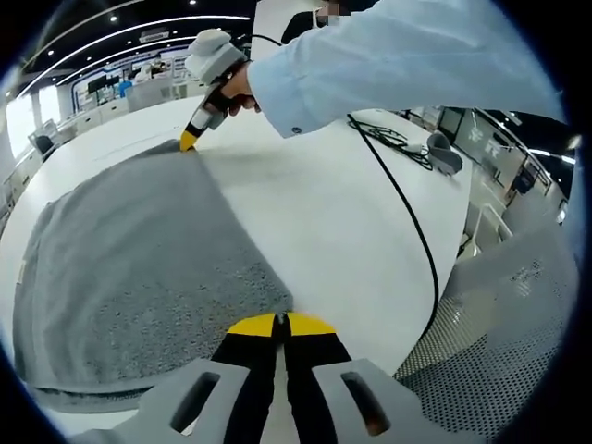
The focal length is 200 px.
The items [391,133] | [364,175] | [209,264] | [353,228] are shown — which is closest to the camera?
[209,264]

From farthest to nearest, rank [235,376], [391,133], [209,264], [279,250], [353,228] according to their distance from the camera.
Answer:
[391,133] → [353,228] → [279,250] → [209,264] → [235,376]

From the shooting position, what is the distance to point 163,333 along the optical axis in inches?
3.88

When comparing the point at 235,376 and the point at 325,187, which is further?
the point at 325,187

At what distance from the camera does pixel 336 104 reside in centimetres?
16.8

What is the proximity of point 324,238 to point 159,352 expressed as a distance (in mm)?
172

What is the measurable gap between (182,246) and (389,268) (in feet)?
0.634

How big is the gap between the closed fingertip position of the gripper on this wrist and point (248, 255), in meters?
0.054

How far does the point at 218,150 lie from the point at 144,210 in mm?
172

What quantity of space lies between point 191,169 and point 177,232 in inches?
4.70

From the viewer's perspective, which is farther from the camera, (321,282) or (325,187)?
(325,187)

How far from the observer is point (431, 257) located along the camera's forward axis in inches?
7.33

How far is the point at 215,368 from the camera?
5.3 centimetres

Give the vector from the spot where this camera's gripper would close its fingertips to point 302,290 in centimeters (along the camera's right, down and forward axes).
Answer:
(1.2, 0.1, 2.1)

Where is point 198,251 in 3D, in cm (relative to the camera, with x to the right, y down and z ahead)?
(-7.7, 2.2, 15.2)

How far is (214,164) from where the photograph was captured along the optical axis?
264 millimetres

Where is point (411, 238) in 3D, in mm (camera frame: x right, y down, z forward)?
(149, 16, 207)

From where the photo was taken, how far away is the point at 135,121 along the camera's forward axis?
18.67 inches

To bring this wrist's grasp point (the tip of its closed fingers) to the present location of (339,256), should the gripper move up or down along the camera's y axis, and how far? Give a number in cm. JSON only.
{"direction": "up", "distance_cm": 2.1}

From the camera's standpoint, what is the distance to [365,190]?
266mm

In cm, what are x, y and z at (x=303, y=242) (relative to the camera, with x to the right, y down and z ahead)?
(1.3, 1.7, 18.1)

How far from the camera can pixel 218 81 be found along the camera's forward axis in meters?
0.189

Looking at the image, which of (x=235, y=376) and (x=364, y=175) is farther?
(x=364, y=175)

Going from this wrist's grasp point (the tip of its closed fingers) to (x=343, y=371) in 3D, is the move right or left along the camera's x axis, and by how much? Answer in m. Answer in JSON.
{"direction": "right", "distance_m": 0.022}

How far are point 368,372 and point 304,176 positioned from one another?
0.247 m

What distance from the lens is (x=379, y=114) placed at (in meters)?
0.970
